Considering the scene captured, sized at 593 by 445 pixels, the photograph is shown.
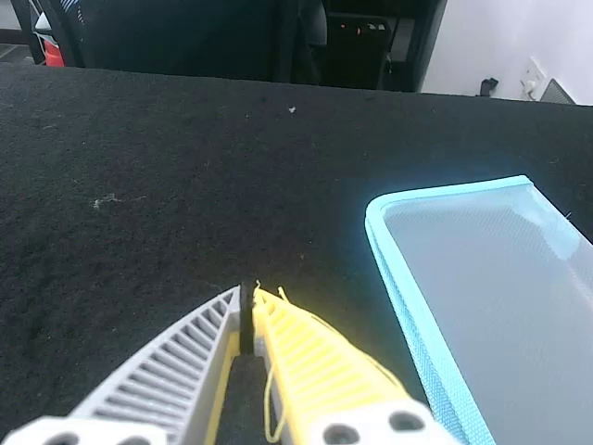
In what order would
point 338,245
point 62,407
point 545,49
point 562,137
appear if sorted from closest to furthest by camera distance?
1. point 62,407
2. point 338,245
3. point 562,137
4. point 545,49

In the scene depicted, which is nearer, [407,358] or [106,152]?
[407,358]

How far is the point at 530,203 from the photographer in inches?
12.28

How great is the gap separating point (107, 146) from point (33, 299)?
14.9cm

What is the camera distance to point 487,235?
0.967 feet

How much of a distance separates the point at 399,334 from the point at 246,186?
0.152 meters

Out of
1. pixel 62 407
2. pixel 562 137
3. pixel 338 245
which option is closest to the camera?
pixel 62 407

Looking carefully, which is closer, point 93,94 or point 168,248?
point 168,248

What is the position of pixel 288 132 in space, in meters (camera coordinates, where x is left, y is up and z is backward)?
(-0.002, 0.076, -0.374)

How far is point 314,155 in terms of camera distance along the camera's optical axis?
1.147 feet

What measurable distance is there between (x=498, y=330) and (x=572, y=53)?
47.50 inches

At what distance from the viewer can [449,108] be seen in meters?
0.412

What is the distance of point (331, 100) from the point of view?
0.415 m

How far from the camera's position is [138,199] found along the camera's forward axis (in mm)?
303

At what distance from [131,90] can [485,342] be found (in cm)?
37.1

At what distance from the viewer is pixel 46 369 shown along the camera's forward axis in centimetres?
21.3

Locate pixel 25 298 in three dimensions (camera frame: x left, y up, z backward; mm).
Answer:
(149, -46, -241)

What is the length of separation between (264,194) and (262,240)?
4.7 centimetres

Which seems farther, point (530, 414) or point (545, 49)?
point (545, 49)

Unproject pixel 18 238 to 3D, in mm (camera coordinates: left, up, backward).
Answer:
(172, -14, -272)

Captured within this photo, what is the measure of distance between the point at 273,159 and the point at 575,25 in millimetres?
1180

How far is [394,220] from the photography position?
301 millimetres

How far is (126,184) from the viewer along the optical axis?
314 millimetres
